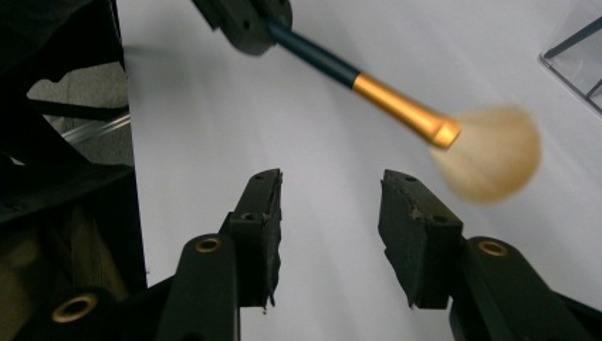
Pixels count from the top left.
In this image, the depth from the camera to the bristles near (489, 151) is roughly 7.9 cm.
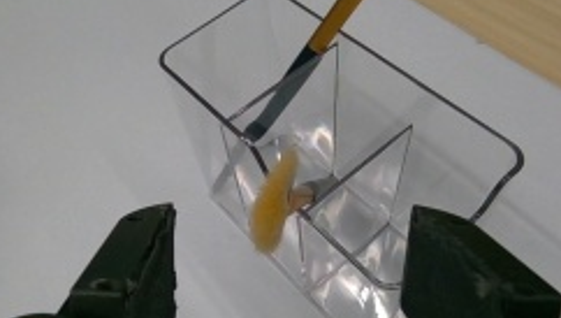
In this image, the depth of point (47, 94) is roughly 33.9 cm.
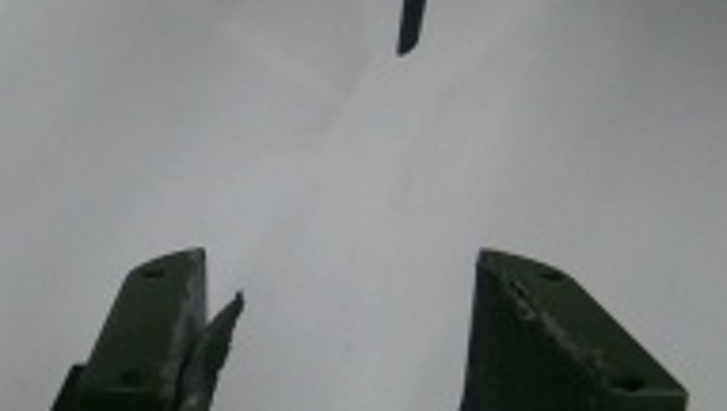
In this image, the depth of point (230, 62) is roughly 24.6 cm.
